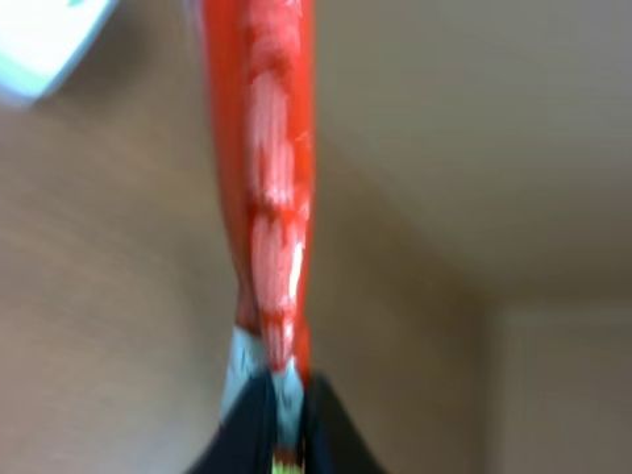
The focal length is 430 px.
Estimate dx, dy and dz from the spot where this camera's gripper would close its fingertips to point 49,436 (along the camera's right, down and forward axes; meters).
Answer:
(-0.141, 0.076, 0.131)

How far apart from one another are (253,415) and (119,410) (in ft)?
0.760

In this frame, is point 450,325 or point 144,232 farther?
point 450,325

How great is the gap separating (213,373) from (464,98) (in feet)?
1.070

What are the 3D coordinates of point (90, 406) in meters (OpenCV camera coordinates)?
(-0.134, 0.101, 0.245)

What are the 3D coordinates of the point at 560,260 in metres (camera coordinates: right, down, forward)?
(0.334, 0.032, 0.602)

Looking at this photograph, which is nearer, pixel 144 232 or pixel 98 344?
pixel 98 344

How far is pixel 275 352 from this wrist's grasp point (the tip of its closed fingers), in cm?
2.4

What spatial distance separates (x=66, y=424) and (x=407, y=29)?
0.373 metres

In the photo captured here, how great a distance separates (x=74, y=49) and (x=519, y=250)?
57.1cm

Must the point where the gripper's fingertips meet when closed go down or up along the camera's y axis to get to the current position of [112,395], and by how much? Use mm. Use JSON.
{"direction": "down", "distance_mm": 64}

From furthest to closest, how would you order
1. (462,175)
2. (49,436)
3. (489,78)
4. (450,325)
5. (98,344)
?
(450,325)
(462,175)
(489,78)
(98,344)
(49,436)

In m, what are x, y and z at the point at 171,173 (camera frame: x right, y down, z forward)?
(-0.110, -0.049, 0.319)

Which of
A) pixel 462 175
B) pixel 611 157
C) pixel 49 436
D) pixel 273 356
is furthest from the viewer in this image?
pixel 462 175

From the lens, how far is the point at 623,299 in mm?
659

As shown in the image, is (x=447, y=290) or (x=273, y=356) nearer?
(x=273, y=356)

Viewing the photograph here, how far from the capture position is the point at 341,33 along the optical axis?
367 millimetres

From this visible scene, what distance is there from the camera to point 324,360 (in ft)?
1.375

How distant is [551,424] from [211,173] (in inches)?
24.60

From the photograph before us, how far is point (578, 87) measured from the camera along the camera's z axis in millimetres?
370

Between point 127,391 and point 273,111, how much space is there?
25.3cm

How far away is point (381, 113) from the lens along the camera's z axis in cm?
43.6

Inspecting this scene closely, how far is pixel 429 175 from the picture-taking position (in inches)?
19.76

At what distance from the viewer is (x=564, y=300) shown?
27.32 inches

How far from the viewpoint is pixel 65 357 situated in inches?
9.40

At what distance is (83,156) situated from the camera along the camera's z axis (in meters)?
0.267

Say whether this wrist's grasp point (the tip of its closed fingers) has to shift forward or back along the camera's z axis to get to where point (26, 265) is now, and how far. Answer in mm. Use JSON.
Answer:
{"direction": "forward", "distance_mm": 137}
